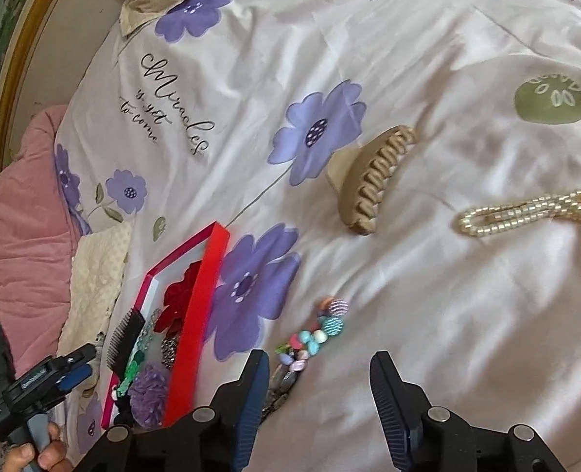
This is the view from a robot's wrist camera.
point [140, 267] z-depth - 60.2 cm.
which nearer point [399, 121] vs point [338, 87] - Point [399, 121].
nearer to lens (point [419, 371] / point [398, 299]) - Point [419, 371].
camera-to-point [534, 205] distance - 14.1 cm.
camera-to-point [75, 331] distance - 57.9 cm.
